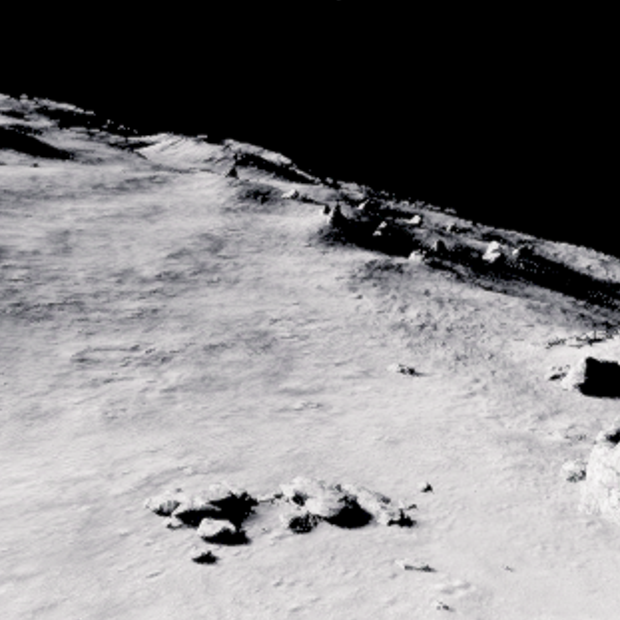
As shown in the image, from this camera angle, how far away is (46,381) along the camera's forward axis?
98.1 feet

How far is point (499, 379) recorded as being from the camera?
4309 cm

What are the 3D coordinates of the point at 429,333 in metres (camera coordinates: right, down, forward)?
(9.13, 1.74, 53.49)

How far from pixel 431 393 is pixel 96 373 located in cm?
1879

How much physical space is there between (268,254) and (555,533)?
62.5m

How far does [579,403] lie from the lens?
3872 centimetres

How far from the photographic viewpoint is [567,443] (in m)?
29.3

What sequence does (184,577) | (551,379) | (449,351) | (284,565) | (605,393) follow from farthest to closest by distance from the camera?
1. (449,351)
2. (551,379)
3. (605,393)
4. (284,565)
5. (184,577)

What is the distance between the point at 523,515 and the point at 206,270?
49.0 metres

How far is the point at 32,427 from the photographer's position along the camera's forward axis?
24095mm

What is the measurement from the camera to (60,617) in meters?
12.0

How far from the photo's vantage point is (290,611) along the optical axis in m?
13.0

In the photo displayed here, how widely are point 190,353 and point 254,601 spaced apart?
28247 millimetres

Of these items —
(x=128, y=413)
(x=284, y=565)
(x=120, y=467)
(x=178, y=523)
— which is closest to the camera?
(x=284, y=565)

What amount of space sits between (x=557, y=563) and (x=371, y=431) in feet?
41.0

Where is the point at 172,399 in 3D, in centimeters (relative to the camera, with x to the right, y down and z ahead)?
(-672, 425, 3039)

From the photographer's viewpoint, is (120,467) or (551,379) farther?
(551,379)

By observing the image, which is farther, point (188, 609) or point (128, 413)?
point (128, 413)

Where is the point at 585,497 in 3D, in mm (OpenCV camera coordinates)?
(7534, 5172, 19995)

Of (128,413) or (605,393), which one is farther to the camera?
(605,393)

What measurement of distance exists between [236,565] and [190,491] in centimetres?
479

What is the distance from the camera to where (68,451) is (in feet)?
72.1

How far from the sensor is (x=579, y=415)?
35888mm
